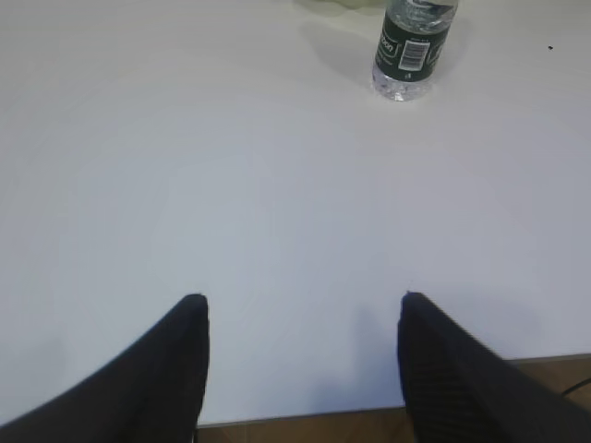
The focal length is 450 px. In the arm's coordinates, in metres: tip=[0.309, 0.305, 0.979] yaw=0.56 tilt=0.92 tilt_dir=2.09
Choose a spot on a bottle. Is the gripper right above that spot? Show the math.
Bottle: at (416, 28)
Spot straight below the gripper: (278, 424)
Error right in the image ≈ 0.103 m
Error up in the image ≈ 0.293 m
Image right, in the arm's axes = (cos(yaw), sin(yaw)) = (cos(0.56), sin(0.56)) = (0.847, 0.531)
Image up, in the arm's axes = (-sin(yaw), cos(yaw)) = (-0.531, 0.847)
Move = error right × image right + error up × image up = 0.103 × (0.847, 0.531) + 0.293 × (-0.531, 0.847) = (-0.068, 0.303) m
Target = tip + move = (0.309, 0.305) + (-0.068, 0.303) = (0.241, 0.608) m
Length of the move = √((-0.068)² + 0.303²) = 0.311 m
Lined up (within 0.02 m)? 0.311 ≥ 0.02, so no
